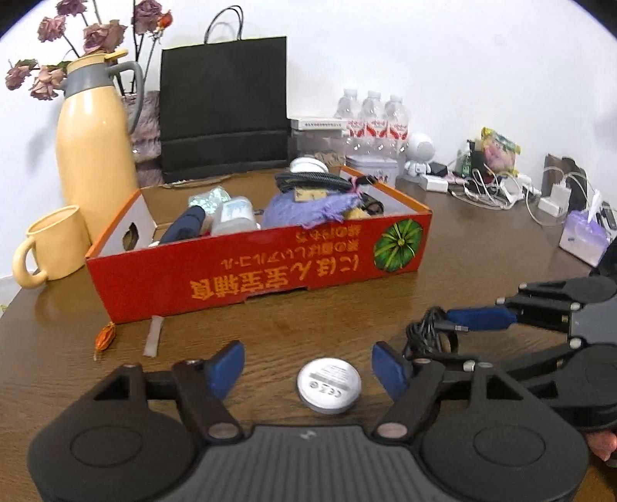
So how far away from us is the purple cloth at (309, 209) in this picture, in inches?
9.8 in
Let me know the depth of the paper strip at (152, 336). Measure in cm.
20.7 cm
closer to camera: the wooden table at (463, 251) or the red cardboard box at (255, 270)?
the red cardboard box
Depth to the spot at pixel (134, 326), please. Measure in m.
0.222 m
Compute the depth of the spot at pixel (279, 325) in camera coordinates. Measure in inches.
9.2 in
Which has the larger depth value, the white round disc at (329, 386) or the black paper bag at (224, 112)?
the black paper bag
